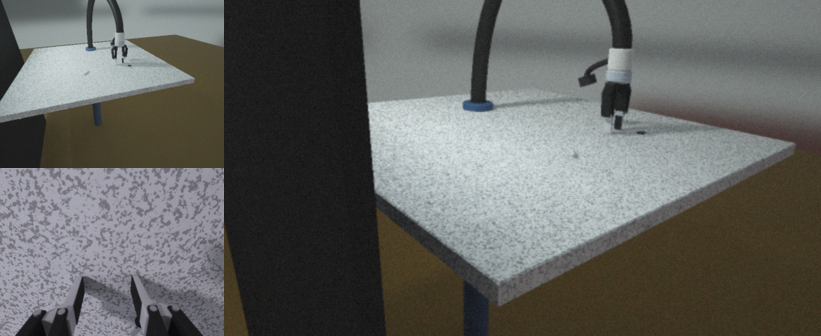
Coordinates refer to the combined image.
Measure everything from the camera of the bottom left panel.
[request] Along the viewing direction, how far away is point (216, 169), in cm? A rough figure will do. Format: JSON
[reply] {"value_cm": 9}
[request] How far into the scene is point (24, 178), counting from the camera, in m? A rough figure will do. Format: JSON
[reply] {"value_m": 0.09}
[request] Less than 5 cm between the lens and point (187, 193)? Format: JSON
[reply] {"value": false}
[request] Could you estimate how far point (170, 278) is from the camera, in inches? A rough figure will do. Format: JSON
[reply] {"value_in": 5}
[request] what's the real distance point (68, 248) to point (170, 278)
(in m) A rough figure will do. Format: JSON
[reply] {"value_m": 0.10}
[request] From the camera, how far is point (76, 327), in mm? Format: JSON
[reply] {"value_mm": 154}
